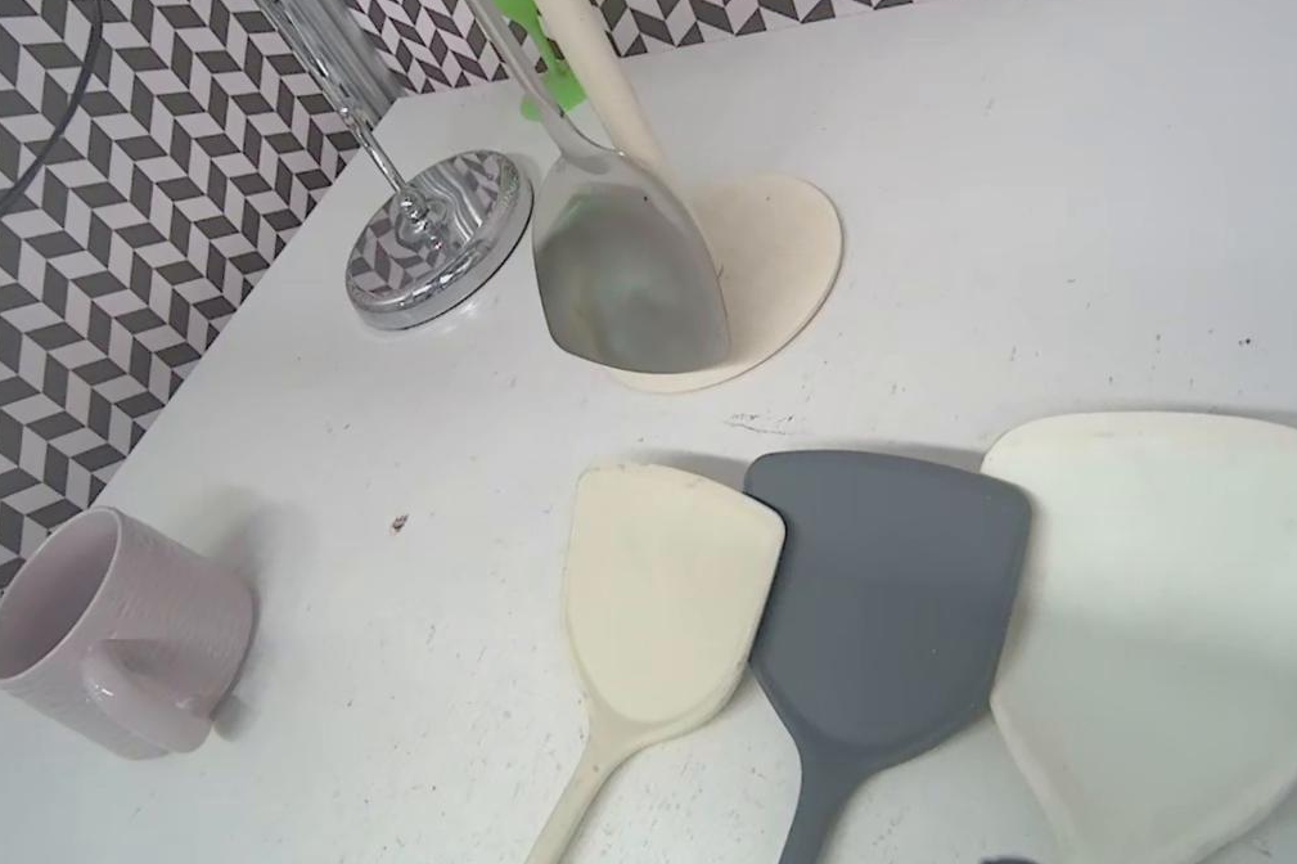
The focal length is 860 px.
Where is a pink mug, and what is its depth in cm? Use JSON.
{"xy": [122, 634], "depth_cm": 40.4}
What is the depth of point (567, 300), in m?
0.383
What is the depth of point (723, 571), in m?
0.311
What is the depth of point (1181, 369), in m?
0.306
